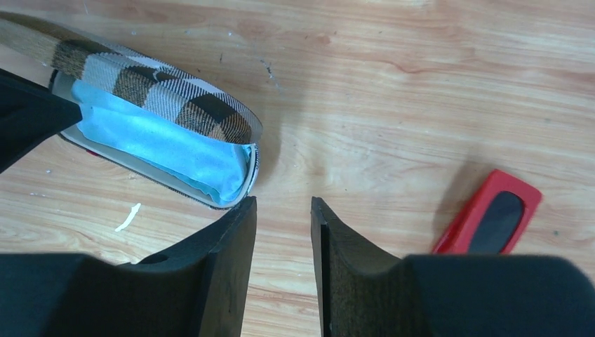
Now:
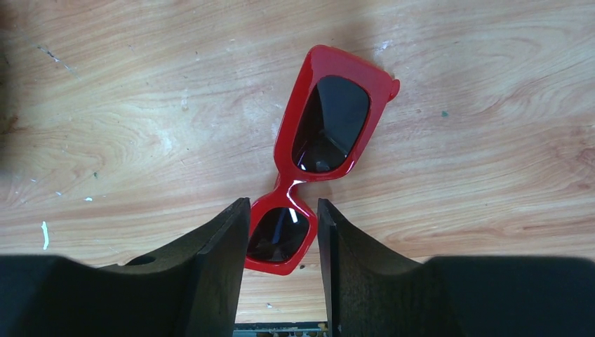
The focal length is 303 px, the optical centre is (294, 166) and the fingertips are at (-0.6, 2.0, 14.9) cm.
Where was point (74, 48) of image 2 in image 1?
[296, 75]
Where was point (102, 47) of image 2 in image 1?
[323, 85]
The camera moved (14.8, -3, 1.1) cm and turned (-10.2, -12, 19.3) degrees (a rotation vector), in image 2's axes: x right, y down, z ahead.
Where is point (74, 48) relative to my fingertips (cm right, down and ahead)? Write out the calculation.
Match in image 1: (296, 75)
Lens distortion: small
Without the rotation = (296, 75) rotated by (10.2, 12, -19.3) degrees = (319, 5)
Shift in x = 319 - 74 = 245 px
Pixels from centre = 319 - 294 = 25 px
Depth = (focal length * move right - pixels from centre * move ahead) / shift = (303 * 14.8 - 25 * 1.1) / 245 = (4484.4 - 27.5) / 245 = 4456.9 / 245 = 18.2 cm
Right of the camera ~ -13.4 cm
Down from the camera ~ -7.2 cm
Offset = (right, down, depth) - fingertips = (-13.4, -7.2, 18.2) - (-0.6, 2.0, 14.9) = (-12.8, -9.2, 3.3) cm
Between the fingers? no
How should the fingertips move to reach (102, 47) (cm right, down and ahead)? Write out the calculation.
Match in image 1: (323, 85)
Lens distortion: small
Without the rotation = (323, 85) rotated by (10.2, 12, -19.3) degrees = (351, 3)
Shift in x = 351 - 102 = 249 px
Pixels from centre = 351 - 294 = 57 px
Depth = (focal length * move right - pixels from centre * move ahead) / shift = (303 * 14.8 - 57 * 1.1) / 249 = (4484.4 - 62.7) / 249 = 4421.7 / 249 = 17.8 cm
Right of the camera ~ -11.4 cm
Down from the camera ~ -7.1 cm
Offset = (right, down, depth) - fingertips = (-11.4, -7.1, 17.8) - (-0.6, 2.0, 14.9) = (-10.8, -9.1, 2.9) cm
Between the fingers? no
